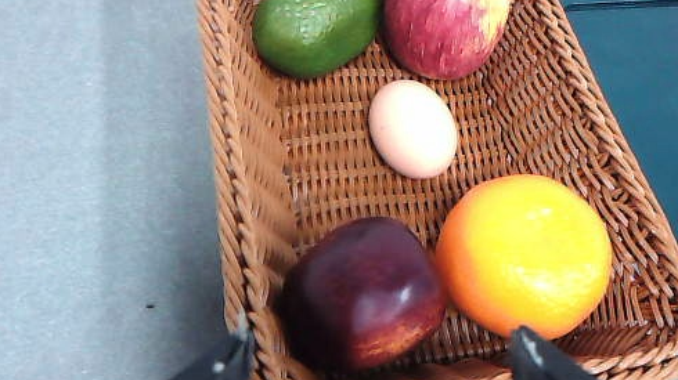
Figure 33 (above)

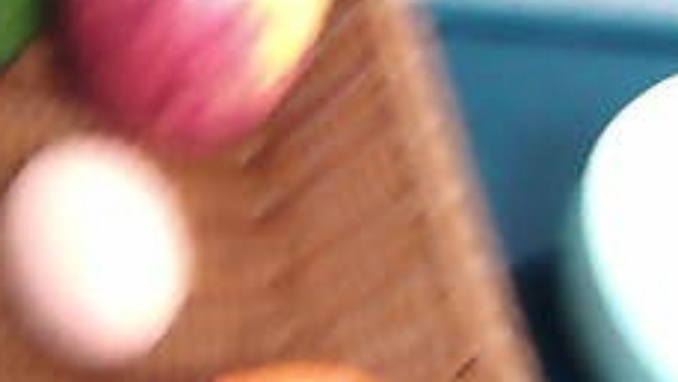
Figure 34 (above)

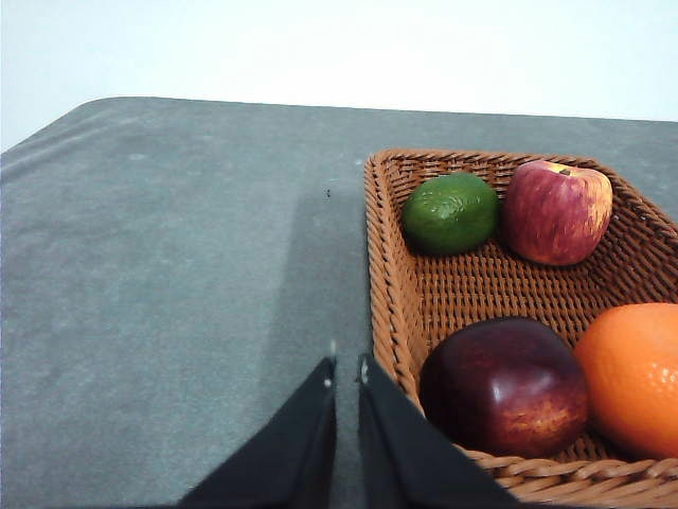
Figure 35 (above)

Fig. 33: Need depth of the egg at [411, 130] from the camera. Roughly 12.6in.
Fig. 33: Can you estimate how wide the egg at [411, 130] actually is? Roughly 1.8in.
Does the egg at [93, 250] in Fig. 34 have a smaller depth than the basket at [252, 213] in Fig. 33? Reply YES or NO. NO.
